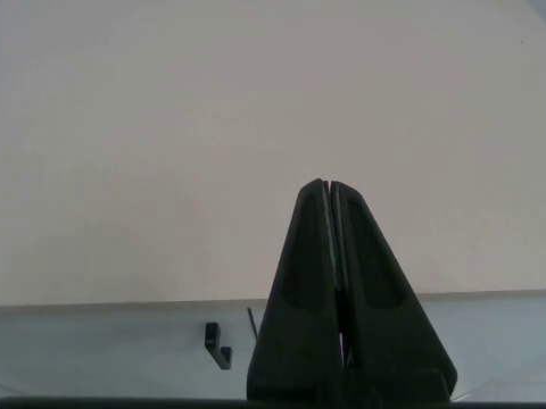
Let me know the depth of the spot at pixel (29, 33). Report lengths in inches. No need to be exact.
18 inches

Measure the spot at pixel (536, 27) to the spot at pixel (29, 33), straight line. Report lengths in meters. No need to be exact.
0.63 meters

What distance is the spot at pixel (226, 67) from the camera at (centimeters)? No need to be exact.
42 centimeters

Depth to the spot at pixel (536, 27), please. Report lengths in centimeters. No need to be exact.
44 centimeters

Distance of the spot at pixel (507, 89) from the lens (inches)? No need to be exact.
15 inches

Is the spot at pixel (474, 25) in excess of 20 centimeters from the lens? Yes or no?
Yes

